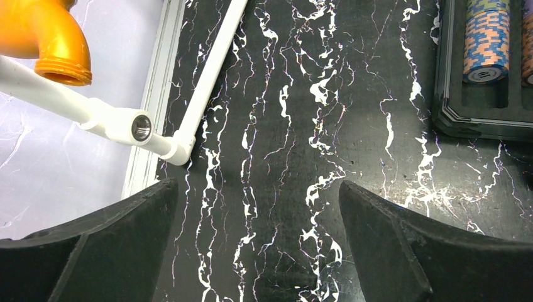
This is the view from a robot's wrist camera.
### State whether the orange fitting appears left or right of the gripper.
Left

